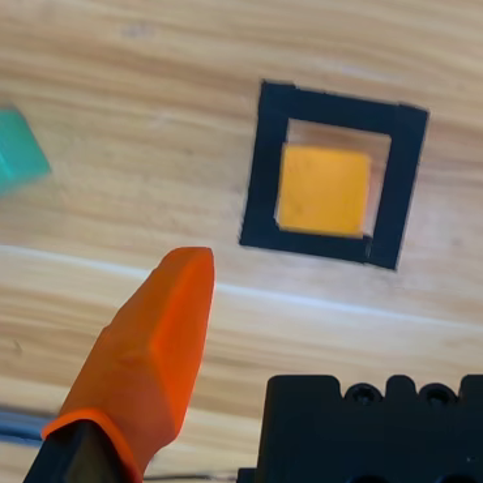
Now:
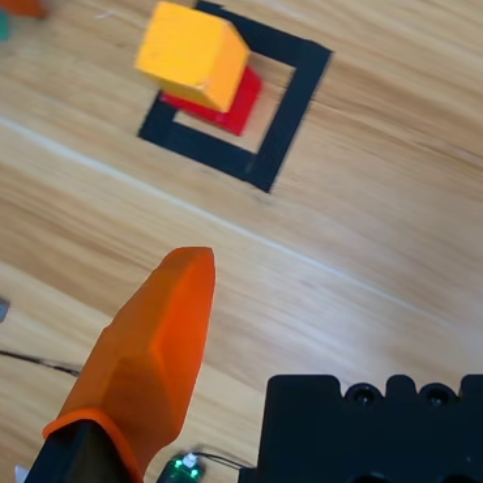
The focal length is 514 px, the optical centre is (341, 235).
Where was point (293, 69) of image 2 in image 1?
[388, 139]
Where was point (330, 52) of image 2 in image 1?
[428, 113]
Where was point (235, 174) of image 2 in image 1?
[355, 259]
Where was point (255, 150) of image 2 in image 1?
[370, 232]
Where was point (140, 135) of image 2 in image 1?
[241, 243]
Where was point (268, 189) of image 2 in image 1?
[393, 267]
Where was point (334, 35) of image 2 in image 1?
[426, 92]
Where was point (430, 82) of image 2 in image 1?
out of view
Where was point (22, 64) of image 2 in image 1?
[81, 196]
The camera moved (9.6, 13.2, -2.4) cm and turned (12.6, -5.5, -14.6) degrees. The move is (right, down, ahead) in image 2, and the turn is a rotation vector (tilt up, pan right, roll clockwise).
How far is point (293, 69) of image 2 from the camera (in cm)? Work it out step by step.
In image 1: (388, 139)
Lens distortion: small
Corrected for the turn = (388, 139) rotated by (-12.6, 5.5, 14.6) degrees = (446, 273)
Parallax in y = 273 - 69 = 204 px
Pixels from centre = 273 - 235 = 38 px
Depth = (focal length × move down - pixels from centre × move ahead) / parallax = (514 × 13.2 - 38 × (-2.4)) / 204 = (6784.8 - (-91.2)) / 204 = 6876 / 204 = 33.7 cm
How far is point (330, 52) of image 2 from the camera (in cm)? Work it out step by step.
In image 1: (428, 113)
Lens distortion: small
Corrected for the turn = (428, 113) rotated by (-12.6, 5.5, 14.6) degrees = (491, 258)
Parallax in y = 258 - 52 = 206 px
Pixels from centre = 258 - 235 = 23 px
Depth = (focal length × move down - pixels from centre × move ahead) / parallax = (514 × 13.2 - 23 × (-2.4)) / 206 = (6784.8 - (-55.2)) / 206 = 6840 / 206 = 33.2 cm
